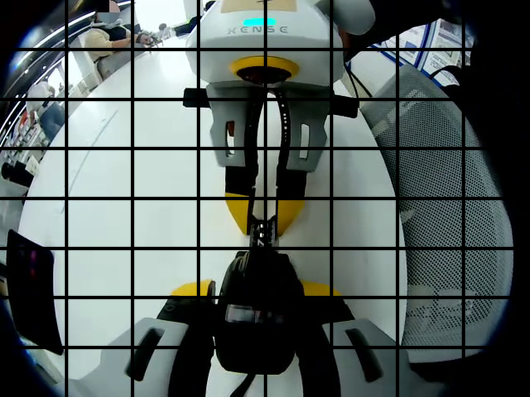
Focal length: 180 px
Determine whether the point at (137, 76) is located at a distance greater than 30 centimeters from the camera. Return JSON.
{"estimate": true}
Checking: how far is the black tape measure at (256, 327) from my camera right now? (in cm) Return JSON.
{"estimate_cm": 6.4}
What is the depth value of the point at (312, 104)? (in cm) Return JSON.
{"estimate_cm": 10.1}
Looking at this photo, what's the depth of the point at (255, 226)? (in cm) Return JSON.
{"estimate_cm": 16.8}
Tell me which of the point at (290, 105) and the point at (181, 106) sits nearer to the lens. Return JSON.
{"estimate": "point at (290, 105)"}
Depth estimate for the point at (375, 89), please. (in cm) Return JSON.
{"estimate_cm": 157.4}
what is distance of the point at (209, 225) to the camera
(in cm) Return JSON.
{"estimate_cm": 17.8}
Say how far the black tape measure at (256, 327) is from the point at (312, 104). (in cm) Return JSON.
{"estimate_cm": 13.2}
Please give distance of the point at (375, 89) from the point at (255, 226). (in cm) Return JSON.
{"estimate_cm": 252.1}
